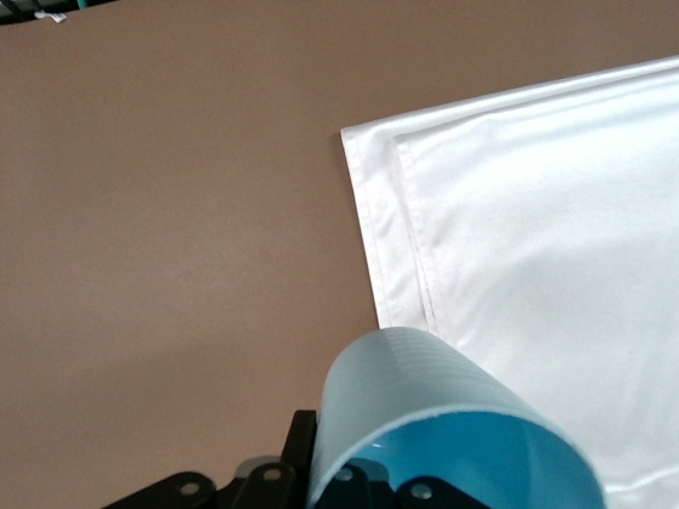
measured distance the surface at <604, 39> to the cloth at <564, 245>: 18.0 cm.
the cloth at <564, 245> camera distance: 40.8 cm.
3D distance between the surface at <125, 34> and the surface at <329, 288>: 28.6 cm.
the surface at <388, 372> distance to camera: 13.5 cm.
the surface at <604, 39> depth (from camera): 40.4 cm.
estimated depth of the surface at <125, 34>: 42.1 cm.
